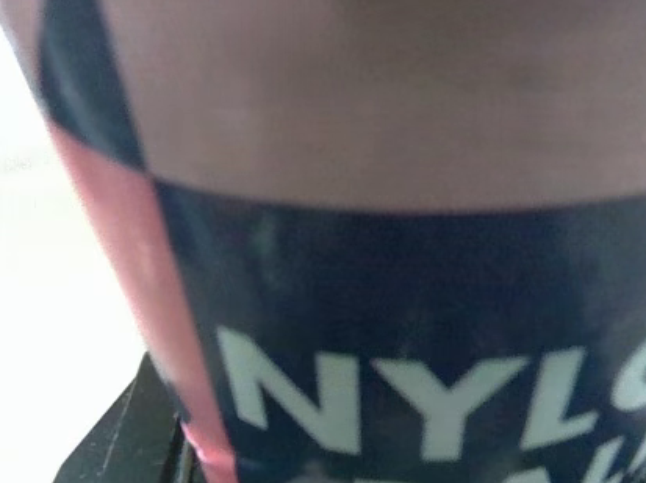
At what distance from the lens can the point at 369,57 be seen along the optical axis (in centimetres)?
3.4

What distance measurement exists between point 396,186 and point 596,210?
0.042 feet

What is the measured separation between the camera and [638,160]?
1.45 inches

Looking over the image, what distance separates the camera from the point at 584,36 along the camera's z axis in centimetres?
3.3

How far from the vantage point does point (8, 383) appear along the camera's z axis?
145 mm

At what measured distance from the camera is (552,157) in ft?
0.118

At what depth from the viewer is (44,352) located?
0.151 meters

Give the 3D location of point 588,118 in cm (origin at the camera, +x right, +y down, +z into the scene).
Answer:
(1.5, -0.7, 3.5)

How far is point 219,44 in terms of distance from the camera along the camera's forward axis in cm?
3.5

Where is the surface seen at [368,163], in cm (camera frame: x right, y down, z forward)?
(0.3, -0.5, 3.7)

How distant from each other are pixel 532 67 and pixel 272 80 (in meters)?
0.014

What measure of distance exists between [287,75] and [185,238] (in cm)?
1.6

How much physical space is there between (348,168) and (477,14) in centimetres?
1.1

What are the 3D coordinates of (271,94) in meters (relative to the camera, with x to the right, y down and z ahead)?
(-0.003, -0.009, 0.036)

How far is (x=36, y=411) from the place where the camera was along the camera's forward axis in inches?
5.39

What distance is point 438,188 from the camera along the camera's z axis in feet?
0.122
